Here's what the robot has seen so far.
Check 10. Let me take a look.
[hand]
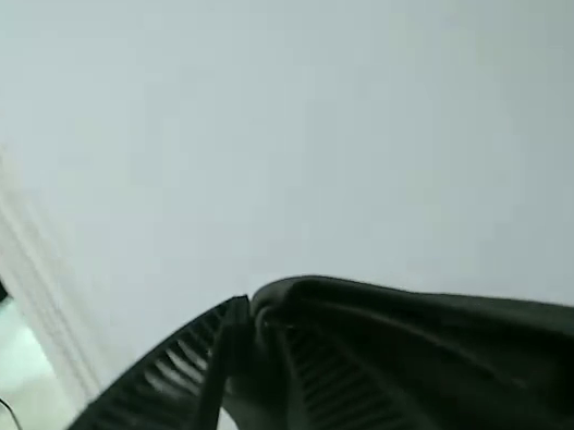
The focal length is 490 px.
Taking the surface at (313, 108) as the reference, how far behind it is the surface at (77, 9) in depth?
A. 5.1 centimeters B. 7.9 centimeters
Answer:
B. 7.9 centimeters
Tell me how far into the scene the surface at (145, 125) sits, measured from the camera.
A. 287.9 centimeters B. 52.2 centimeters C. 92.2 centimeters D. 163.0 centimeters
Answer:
B. 52.2 centimeters
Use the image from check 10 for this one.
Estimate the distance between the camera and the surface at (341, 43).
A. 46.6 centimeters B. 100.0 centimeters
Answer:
A. 46.6 centimeters
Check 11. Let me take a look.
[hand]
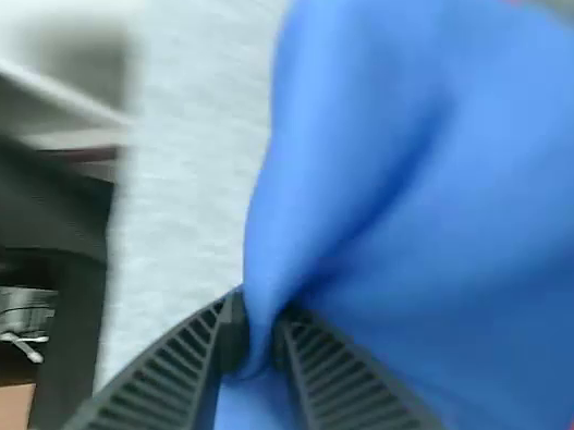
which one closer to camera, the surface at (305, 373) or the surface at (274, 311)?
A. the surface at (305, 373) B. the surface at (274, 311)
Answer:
A. the surface at (305, 373)
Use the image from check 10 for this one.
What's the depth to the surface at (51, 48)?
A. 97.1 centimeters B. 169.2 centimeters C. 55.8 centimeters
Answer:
C. 55.8 centimeters
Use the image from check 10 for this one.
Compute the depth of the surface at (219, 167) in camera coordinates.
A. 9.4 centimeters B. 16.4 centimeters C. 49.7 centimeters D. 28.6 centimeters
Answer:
C. 49.7 centimeters
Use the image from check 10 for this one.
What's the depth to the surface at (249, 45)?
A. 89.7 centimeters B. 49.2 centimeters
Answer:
B. 49.2 centimeters
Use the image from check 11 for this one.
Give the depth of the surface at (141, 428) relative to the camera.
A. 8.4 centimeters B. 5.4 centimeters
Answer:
A. 8.4 centimeters
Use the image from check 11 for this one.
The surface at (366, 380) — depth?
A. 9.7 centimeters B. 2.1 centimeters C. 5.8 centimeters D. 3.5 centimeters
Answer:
A. 9.7 centimeters
